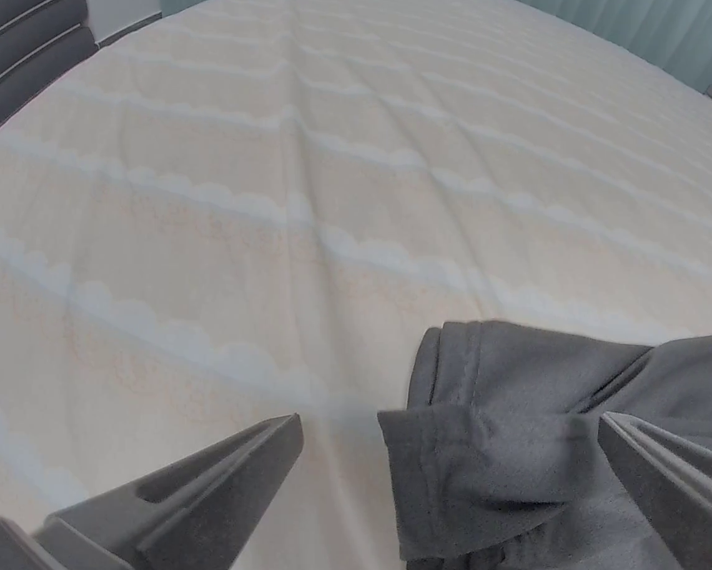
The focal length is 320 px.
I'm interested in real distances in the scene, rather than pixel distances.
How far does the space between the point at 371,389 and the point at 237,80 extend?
0.27 meters

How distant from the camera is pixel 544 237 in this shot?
0.567ft

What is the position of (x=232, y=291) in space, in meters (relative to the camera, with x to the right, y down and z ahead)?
(-0.055, 0.003, 0.145)

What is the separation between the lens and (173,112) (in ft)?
0.73

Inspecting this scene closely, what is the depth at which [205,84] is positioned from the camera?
0.25 metres

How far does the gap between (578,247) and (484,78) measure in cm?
23.8

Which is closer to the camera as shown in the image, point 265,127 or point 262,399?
point 262,399

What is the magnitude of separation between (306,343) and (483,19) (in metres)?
0.67

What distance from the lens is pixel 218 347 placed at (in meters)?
0.13

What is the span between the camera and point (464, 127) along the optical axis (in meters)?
0.23

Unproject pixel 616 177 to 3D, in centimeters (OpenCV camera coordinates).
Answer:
(22.8, -9.7, 21.7)

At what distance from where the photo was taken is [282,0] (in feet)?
1.32

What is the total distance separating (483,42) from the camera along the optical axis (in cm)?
37.2

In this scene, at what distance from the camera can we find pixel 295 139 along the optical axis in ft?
0.65

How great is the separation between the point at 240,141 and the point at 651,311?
11.33 inches

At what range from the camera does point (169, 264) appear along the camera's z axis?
0.15 m

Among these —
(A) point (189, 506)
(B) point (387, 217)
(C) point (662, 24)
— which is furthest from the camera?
(C) point (662, 24)

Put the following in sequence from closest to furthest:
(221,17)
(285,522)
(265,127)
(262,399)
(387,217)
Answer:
(285,522), (262,399), (387,217), (265,127), (221,17)

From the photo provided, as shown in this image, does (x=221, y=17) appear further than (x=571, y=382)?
Yes

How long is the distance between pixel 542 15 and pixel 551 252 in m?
1.03

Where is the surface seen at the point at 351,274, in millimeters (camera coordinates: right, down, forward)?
(-2, -5, 153)

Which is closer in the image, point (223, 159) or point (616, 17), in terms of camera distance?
point (223, 159)

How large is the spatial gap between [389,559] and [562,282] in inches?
6.18
